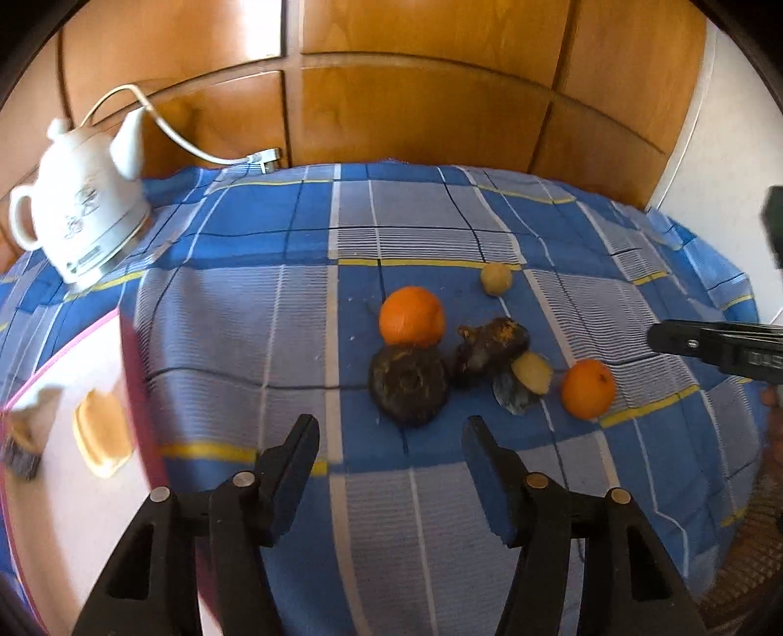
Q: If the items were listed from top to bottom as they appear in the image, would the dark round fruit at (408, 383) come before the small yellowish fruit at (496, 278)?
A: No.
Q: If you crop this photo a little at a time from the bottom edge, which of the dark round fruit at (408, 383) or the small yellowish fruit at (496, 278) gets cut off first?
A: The dark round fruit.
